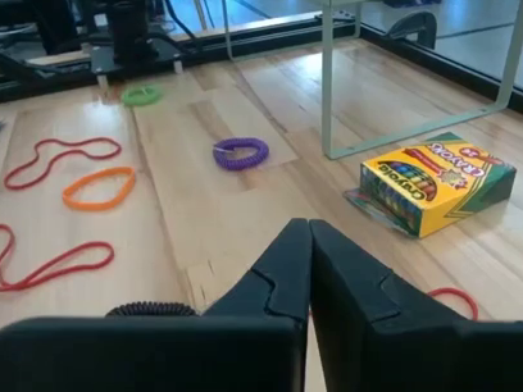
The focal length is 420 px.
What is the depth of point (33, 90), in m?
0.564
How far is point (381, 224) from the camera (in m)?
0.316
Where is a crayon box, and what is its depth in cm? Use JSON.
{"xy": [436, 181], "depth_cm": 31.3}
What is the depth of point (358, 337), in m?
0.064
